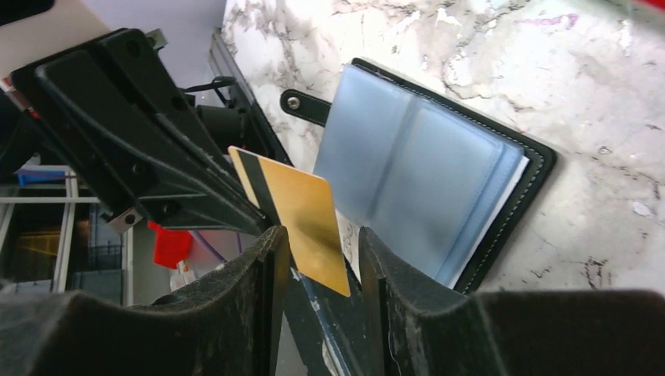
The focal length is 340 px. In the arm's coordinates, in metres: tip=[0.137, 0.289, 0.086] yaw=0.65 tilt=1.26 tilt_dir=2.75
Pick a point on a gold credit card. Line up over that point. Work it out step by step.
Gold credit card: at (289, 192)
Spot straight below the gripper: (322, 233)
Error right in the image ≈ 0.000 m
Error up in the image ≈ 0.018 m
Image right, in the arm's axes = (cos(yaw), sin(yaw)) = (cos(0.65), sin(0.65)) = (0.796, 0.605)
Image up, in the arm's axes = (-sin(yaw), cos(yaw)) = (-0.605, 0.796)
Move = error right × image right + error up × image up = 0.000 × (0.796, 0.605) + 0.018 × (-0.605, 0.796) = (-0.011, 0.014) m
New position = tip + move = (0.137, 0.289) + (-0.011, 0.014) = (0.126, 0.303) m
Distance to move = √((-0.011)² + 0.014²) = 0.018 m
Lined up to begin with (within 0.02 m)? 0.018 < 0.02, so yes
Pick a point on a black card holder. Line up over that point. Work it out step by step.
Black card holder: at (303, 106)
Spot straight below the gripper: (322, 233)
Error right in the image ≈ -0.112 m
Error up in the image ≈ 0.100 m
Image right, in the arm's axes = (cos(yaw), sin(yaw)) = (cos(0.65), sin(0.65)) = (0.796, 0.605)
Image up, in the arm's axes = (-sin(yaw), cos(yaw)) = (-0.605, 0.796)
Move = error right × image right + error up × image up = -0.112 × (0.796, 0.605) + 0.100 × (-0.605, 0.796) = (-0.150, 0.012) m
New position = tip + move = (0.137, 0.289) + (-0.150, 0.012) = (-0.013, 0.301) m
Distance to move = √((-0.150)² + 0.012²) = 0.150 m
Lined up to begin with (within 0.02 m)? 0.150 ≥ 0.02, so no
